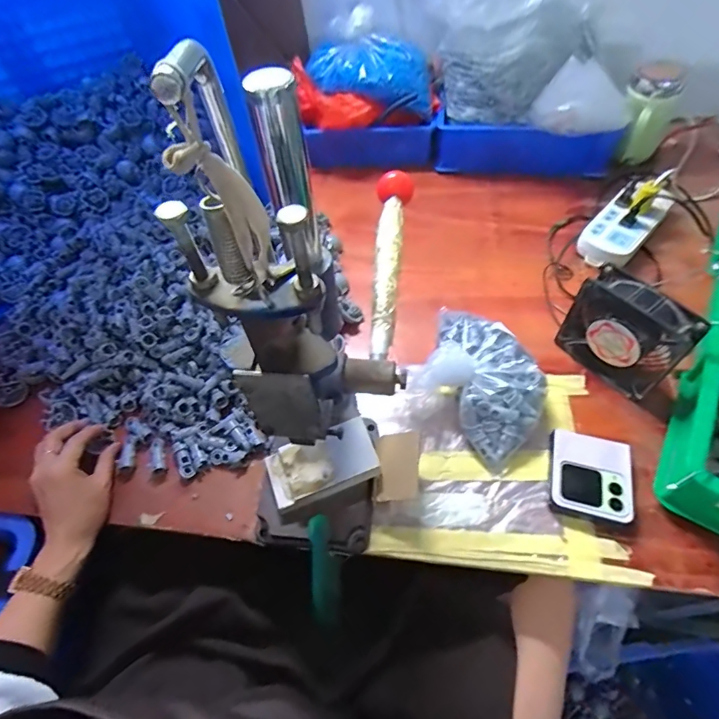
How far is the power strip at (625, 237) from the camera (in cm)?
65.8
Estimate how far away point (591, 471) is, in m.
0.443
